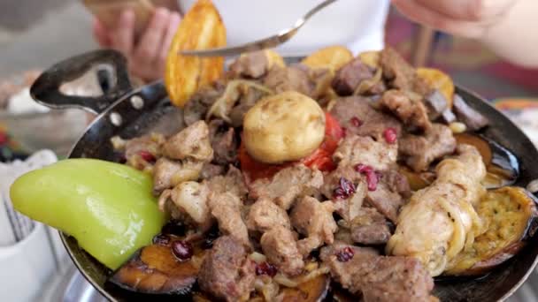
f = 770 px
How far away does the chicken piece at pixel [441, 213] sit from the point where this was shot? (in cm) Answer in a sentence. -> In camera coordinates, the chicken piece at pixel [441, 213] has a depth of 42.2 cm.
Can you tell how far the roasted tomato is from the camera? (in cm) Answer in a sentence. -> The picture puts the roasted tomato at a depth of 47.9 cm.
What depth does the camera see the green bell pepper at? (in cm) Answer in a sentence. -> The green bell pepper appears at a camera distance of 43.3 cm.
